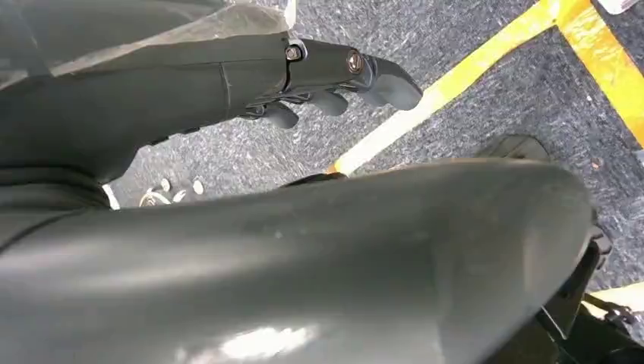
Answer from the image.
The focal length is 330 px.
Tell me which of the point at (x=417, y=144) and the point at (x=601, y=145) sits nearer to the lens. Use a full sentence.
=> Of the point at (x=417, y=144) and the point at (x=601, y=145), the one in front from the camera's view is the point at (x=601, y=145).
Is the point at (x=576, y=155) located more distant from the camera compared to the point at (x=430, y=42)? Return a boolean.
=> False
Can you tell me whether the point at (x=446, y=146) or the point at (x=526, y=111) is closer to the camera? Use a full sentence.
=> Of the point at (x=446, y=146) and the point at (x=526, y=111), the lower depth value goes to the point at (x=526, y=111).
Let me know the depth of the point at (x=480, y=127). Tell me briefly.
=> The depth at the point at (x=480, y=127) is 0.589 metres.
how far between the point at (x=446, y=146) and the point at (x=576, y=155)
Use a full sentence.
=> Measured point to point, the point at (x=446, y=146) and the point at (x=576, y=155) are 0.206 metres apart.
